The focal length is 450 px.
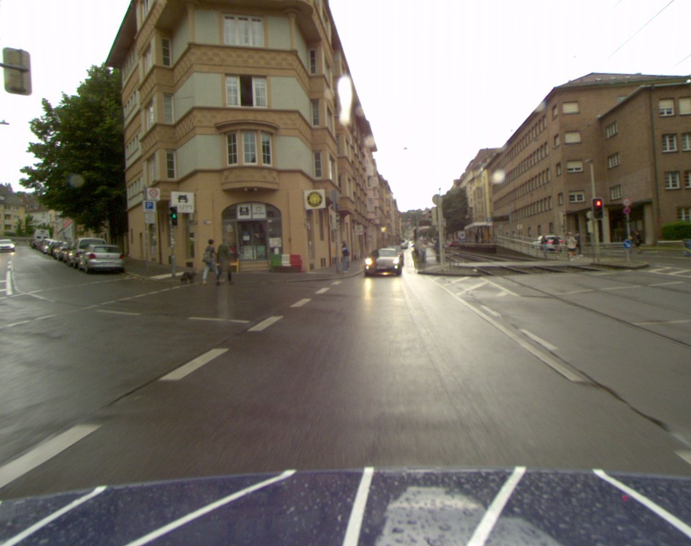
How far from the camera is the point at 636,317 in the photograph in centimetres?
832

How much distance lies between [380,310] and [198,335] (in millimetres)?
4066

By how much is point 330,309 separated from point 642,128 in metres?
42.2

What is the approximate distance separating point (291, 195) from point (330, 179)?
164 inches

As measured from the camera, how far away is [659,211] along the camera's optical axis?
126 ft

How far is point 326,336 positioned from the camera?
8.15 metres

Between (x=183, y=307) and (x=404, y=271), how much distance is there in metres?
14.2

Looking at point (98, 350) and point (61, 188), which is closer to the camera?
point (98, 350)

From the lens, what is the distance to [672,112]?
3766cm

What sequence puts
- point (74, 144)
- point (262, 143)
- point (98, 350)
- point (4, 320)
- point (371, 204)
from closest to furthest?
point (98, 350)
point (4, 320)
point (262, 143)
point (74, 144)
point (371, 204)

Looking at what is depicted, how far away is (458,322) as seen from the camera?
8.78m

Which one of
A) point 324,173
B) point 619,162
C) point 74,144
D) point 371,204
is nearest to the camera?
point 324,173

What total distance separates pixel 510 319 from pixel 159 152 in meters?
22.1

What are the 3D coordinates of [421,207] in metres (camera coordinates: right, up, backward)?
(8.49, 7.24, -48.05)

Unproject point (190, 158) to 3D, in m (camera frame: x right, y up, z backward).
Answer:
(-7.95, 5.95, -23.34)

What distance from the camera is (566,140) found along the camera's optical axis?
47.5 meters

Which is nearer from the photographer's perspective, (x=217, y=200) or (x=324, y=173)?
(x=217, y=200)

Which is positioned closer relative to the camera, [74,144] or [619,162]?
[74,144]

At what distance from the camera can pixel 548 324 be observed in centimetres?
821

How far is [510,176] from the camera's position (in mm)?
73638

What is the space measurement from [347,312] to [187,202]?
1450 centimetres

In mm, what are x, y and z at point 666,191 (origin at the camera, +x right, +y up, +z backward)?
(28946, 7304, -38200)

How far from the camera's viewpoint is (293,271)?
23395mm
